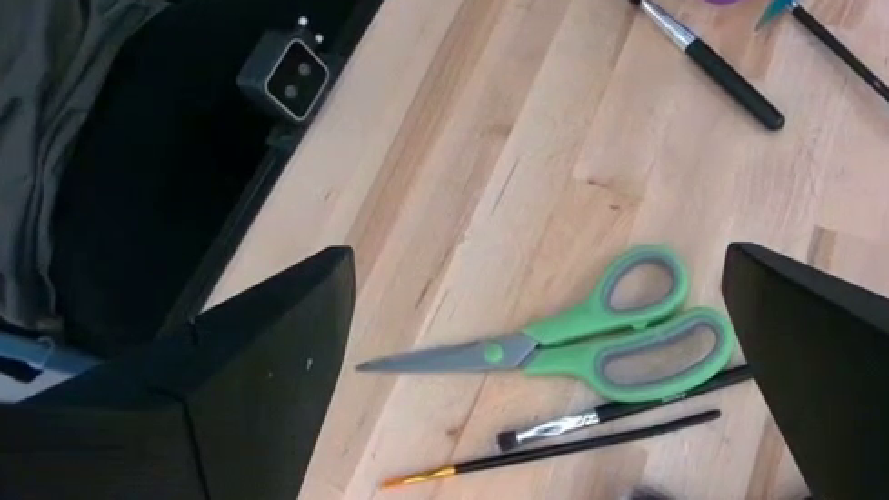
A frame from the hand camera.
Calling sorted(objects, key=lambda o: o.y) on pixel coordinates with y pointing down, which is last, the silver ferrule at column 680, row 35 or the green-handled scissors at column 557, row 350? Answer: The green-handled scissors.
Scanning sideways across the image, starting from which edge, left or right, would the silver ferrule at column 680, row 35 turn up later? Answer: Left.
